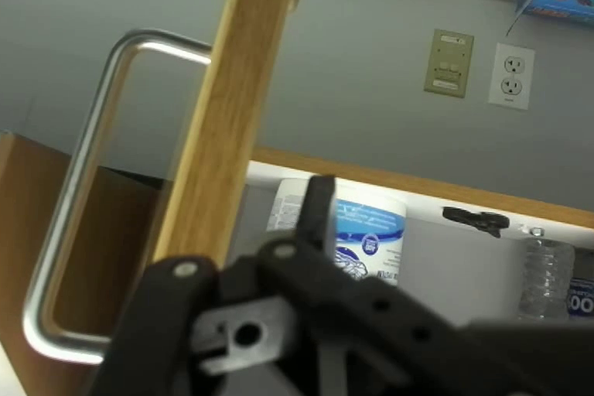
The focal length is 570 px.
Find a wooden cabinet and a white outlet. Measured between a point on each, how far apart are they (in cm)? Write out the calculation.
Wooden cabinet: pixel (434, 189), depth ≈ 60.4 cm
White outlet: pixel (511, 76), depth ≈ 99.1 cm
Difference in the image plane ≈ 23.2 cm
Depth difference = 99.1 - 60.4 = 38.7 cm
Straight-line distance = √(difference in the image plane² + depth difference²) = √(23.2² + 38.7²) = 45.1 cm
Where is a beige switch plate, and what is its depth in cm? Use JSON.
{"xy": [449, 63], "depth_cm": 100.0}
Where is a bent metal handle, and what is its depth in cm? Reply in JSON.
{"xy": [76, 177], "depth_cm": 18.2}
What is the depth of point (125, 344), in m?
0.090
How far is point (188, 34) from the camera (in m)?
1.013
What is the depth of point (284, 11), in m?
0.179
